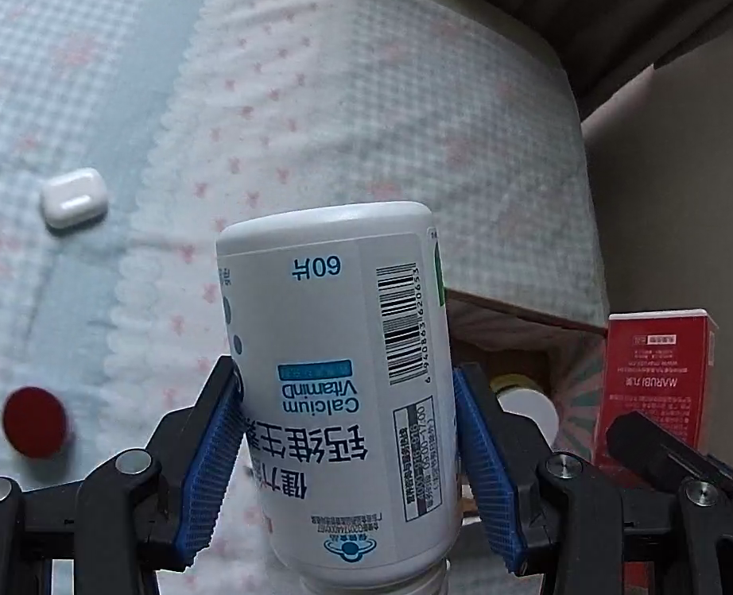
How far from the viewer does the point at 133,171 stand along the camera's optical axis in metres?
0.388

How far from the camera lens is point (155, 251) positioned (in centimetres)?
38.6

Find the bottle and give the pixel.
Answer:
[343,398]

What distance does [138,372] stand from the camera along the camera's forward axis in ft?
1.181

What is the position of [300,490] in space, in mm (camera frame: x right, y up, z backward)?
(-13, -40, -94)

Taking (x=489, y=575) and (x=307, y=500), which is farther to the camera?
(x=489, y=575)

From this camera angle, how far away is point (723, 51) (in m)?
0.592

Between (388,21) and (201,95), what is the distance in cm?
28.4

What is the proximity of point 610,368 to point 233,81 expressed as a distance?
43.5 centimetres

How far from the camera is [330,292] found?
0.286 feet

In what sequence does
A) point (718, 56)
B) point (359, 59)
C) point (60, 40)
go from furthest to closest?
point (718, 56)
point (359, 59)
point (60, 40)

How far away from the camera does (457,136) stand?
0.563 m

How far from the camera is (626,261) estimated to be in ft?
2.601

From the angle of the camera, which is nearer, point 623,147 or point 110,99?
point 110,99

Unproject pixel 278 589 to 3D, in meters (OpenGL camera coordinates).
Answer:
(-0.071, -0.249, -0.357)

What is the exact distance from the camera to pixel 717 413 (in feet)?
1.917

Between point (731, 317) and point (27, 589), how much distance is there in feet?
2.637

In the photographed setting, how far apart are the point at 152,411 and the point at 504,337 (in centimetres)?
32.5
